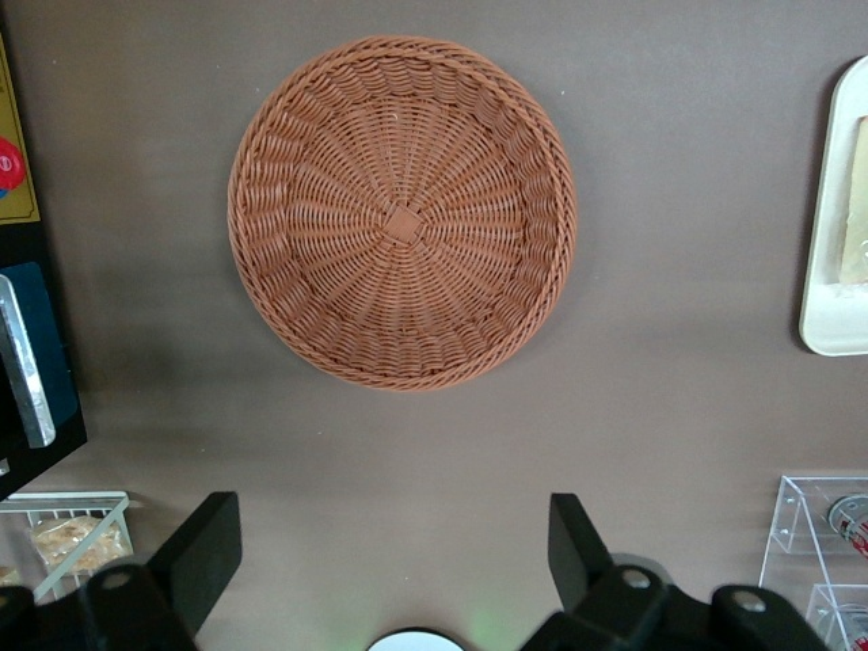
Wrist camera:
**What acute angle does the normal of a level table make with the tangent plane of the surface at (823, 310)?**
89 deg

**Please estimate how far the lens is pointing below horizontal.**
72 deg

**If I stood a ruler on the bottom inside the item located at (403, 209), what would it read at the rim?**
4.4 cm

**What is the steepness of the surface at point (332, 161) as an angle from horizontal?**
6 deg

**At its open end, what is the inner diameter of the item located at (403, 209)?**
27.4 cm

